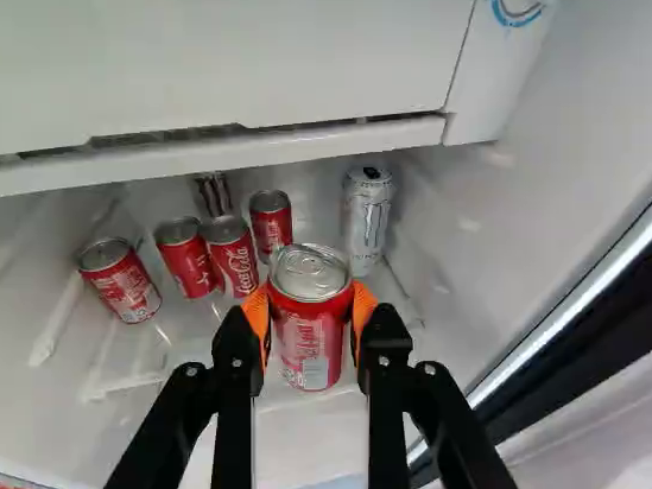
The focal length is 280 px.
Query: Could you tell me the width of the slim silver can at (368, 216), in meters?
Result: 0.049 meters.
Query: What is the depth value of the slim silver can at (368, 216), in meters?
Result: 0.339 meters.
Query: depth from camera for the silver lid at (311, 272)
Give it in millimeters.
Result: 175 millimeters.
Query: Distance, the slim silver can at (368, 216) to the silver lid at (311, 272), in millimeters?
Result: 186 millimeters.
